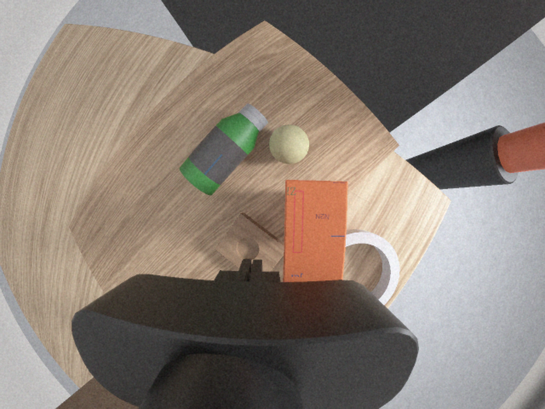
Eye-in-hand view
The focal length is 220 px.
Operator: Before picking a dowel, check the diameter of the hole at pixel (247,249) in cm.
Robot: 2.4 centimeters.
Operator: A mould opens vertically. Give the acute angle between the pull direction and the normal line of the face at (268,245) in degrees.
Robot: 0 deg.
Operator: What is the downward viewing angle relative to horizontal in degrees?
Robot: 85 deg.
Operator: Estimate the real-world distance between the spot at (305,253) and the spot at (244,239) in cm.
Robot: 13.7 centimeters.
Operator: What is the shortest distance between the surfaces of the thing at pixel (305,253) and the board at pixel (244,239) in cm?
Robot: 0.7 centimeters.
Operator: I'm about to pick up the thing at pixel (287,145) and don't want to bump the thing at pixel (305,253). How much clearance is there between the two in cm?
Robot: 2.7 centimeters.
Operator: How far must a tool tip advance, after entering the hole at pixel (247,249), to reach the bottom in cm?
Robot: 0.7 centimeters.
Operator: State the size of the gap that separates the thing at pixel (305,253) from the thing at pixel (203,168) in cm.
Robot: 5.5 centimeters.
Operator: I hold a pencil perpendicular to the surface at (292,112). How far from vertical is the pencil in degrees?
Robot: 0 deg.
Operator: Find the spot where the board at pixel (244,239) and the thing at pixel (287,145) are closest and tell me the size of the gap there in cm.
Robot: 6.5 centimeters.
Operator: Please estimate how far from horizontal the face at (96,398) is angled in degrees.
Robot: 90 deg.
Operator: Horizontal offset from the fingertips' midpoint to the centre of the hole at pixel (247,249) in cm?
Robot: 1.6 centimeters.
